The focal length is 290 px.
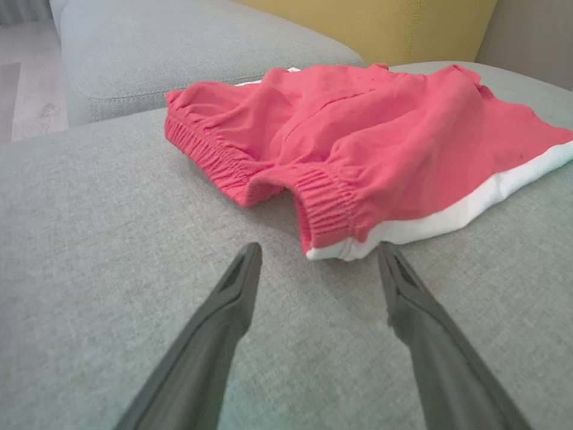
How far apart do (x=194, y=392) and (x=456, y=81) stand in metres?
0.292

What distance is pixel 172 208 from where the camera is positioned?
0.169m

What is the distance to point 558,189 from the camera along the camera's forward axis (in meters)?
0.189

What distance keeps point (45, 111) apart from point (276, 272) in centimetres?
144.9

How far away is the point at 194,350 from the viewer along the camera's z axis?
6.8 centimetres

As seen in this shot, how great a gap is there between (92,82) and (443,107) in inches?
19.11

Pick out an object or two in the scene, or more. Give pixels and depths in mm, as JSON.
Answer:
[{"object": "red shorts", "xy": [377, 138], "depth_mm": 153}]

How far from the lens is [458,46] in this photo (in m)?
0.658

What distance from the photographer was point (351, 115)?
18.2 centimetres

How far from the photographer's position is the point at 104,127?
271 mm

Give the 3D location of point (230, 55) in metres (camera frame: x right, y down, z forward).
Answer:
(-0.094, -0.270, 0.515)

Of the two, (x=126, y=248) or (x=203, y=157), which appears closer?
(x=126, y=248)

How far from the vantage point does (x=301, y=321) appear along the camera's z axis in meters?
0.119

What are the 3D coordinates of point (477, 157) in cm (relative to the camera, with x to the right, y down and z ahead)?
(13.3, -4.0, 19.1)

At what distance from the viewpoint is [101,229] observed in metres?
0.159

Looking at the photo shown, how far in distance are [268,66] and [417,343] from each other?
0.536 metres

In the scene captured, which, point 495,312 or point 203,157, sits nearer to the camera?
point 495,312

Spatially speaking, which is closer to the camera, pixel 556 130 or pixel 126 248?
pixel 126 248
